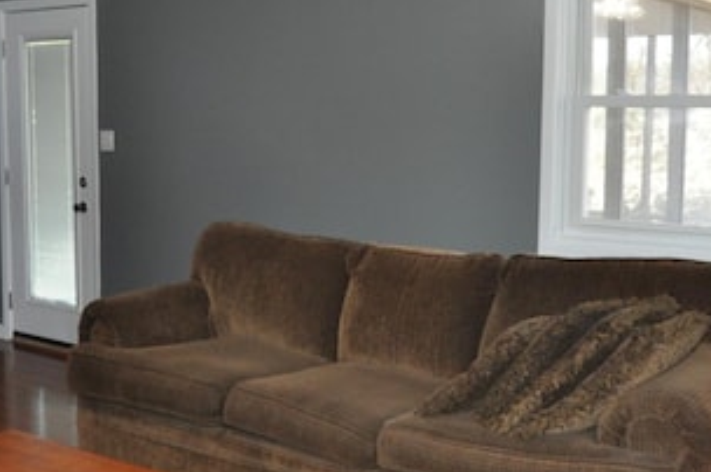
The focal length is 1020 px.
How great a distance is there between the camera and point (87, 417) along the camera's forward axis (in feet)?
12.6

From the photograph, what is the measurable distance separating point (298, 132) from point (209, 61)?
704 mm

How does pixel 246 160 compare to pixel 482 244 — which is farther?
pixel 246 160

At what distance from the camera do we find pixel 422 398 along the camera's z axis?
10.9 ft

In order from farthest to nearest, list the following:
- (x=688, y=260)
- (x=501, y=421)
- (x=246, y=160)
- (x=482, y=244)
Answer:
1. (x=246, y=160)
2. (x=482, y=244)
3. (x=688, y=260)
4. (x=501, y=421)

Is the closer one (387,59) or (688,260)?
(688,260)

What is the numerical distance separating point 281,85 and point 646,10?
1823mm

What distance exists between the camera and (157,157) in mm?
5497

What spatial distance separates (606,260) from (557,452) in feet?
3.01

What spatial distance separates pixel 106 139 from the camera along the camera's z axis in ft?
18.8

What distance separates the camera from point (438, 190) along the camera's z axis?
173 inches

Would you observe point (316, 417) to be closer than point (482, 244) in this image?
Yes

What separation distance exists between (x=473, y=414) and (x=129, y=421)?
1.35 m

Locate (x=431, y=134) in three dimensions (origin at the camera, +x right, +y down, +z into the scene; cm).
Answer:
(33, -44, 440)

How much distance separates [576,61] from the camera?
13.1 ft

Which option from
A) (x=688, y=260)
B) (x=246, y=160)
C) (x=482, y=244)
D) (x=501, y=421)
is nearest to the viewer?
(x=501, y=421)

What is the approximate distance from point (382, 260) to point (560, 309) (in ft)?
2.58

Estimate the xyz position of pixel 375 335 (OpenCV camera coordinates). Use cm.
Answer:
(8, 37, 378)

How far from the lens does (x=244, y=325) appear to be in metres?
4.16

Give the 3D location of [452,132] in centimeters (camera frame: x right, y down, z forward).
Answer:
(41, -44, 433)

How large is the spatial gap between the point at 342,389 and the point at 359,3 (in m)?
1.98

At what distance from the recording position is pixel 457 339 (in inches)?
141

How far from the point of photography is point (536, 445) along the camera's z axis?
9.09 feet
